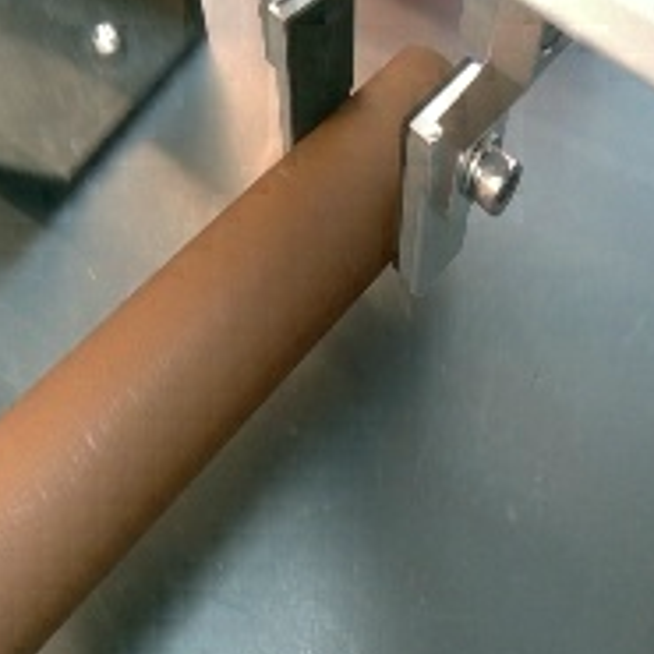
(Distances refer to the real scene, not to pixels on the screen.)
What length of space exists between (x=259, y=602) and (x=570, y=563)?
0.08 meters

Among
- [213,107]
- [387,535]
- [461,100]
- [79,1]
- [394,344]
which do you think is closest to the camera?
[461,100]

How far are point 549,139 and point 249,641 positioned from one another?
156mm

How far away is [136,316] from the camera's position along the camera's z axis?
11.5cm

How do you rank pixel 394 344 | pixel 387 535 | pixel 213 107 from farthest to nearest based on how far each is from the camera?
pixel 213 107
pixel 394 344
pixel 387 535

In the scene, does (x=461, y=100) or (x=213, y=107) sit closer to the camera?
(x=461, y=100)

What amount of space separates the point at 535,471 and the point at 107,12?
0.21m

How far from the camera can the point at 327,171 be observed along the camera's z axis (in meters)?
0.13

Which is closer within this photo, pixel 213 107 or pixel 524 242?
pixel 524 242

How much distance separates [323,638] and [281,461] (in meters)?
0.04

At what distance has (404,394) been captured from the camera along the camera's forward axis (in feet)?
0.51

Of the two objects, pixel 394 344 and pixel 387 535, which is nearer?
pixel 387 535

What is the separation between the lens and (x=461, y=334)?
161mm

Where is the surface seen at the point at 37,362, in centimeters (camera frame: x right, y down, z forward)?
(-8.6, 0.8, 16.6)

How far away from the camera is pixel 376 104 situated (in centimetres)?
13.7

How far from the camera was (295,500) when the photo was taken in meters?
0.14

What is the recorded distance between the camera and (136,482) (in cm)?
10.8

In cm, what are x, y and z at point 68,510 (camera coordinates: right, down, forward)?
(-4.7, 2.5, 10.2)

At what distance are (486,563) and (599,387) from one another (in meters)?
0.05

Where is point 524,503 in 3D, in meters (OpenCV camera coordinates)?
(0.050, 0.034, 0.139)

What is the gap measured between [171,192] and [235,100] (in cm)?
4.0

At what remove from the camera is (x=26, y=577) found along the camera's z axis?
0.10 metres

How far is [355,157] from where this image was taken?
130 millimetres
